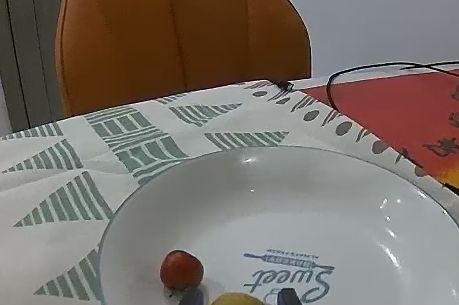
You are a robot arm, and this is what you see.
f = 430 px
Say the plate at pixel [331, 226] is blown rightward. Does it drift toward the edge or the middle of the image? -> The edge.
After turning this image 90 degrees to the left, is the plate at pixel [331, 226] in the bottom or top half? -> Top.
